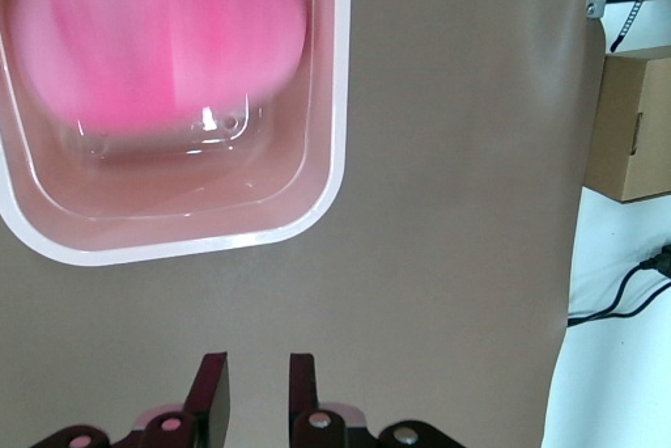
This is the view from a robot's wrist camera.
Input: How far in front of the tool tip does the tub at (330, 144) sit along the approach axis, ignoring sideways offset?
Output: 21.4 cm.
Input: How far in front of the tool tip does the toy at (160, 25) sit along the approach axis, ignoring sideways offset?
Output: 17.5 cm.
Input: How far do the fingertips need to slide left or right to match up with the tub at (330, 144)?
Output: Right 4.1 cm.
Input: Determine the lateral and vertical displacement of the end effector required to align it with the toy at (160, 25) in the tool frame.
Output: Left 7.1 cm and up 14.9 cm.
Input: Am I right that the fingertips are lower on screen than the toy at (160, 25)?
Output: Yes.
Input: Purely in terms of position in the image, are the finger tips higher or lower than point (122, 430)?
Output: Higher.
